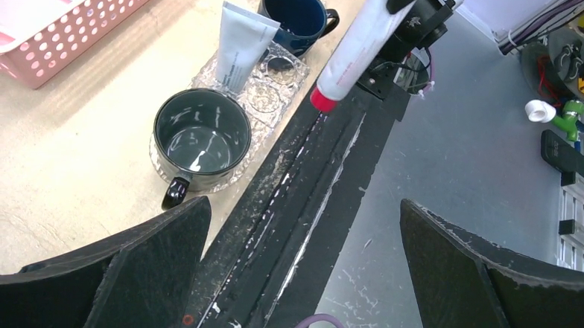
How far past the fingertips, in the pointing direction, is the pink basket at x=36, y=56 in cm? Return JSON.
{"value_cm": 19.0}
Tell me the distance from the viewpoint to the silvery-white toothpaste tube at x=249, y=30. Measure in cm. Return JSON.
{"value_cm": 28.2}
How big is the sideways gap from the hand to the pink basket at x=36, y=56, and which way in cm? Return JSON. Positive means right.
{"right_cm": -26.5}
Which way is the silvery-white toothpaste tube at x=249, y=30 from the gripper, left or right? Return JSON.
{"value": "left"}
